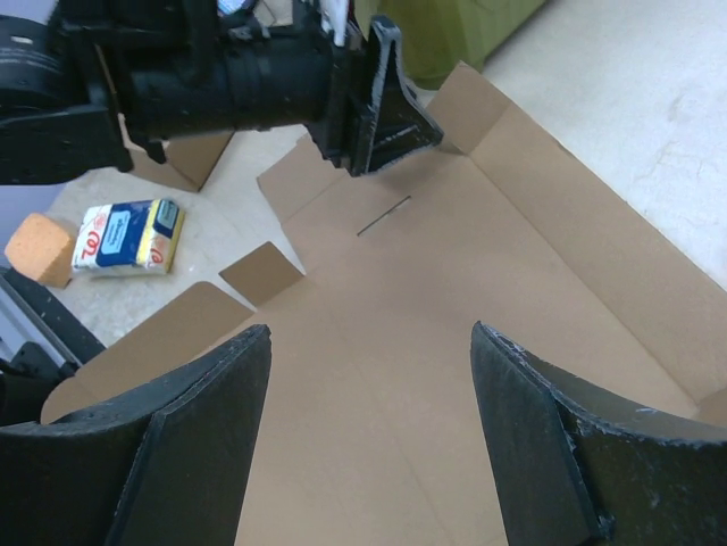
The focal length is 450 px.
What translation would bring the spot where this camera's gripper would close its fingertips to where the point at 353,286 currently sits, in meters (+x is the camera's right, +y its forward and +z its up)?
(-0.015, 0.248, 0.013)

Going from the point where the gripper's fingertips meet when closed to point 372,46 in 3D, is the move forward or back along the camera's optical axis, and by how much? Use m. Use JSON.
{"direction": "forward", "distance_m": 0.099}

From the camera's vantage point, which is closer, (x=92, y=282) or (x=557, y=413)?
(x=557, y=413)

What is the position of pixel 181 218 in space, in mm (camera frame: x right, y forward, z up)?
(-218, 508, 70)

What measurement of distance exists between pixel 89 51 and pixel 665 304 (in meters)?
0.37

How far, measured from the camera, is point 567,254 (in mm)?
339

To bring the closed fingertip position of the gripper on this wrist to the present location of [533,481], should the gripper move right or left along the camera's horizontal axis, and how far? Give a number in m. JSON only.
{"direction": "right", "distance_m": 0.034}

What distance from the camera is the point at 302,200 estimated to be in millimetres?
453

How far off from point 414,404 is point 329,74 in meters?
0.24

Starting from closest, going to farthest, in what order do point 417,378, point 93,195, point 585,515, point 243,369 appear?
1. point 585,515
2. point 243,369
3. point 417,378
4. point 93,195

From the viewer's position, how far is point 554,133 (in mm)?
378

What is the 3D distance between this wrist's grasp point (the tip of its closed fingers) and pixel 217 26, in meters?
0.18

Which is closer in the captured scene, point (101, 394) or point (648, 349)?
point (648, 349)

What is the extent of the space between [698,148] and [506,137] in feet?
0.47

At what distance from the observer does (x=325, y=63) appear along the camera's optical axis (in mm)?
258

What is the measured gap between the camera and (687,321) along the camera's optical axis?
0.29 meters

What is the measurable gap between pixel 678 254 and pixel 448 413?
199 mm

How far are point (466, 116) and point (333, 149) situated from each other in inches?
5.83

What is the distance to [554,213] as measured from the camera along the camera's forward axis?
0.35m

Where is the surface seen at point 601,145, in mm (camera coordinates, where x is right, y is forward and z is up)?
(186, 360, 110)

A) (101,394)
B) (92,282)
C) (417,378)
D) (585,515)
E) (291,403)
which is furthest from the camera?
(92,282)

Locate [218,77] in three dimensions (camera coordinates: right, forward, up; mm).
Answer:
(-83, 240, 109)

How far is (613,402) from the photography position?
3.25 inches

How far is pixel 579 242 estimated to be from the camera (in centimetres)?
33.9

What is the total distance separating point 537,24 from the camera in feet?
1.39

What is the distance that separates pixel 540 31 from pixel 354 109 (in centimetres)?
26.0

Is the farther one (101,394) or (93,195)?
(93,195)
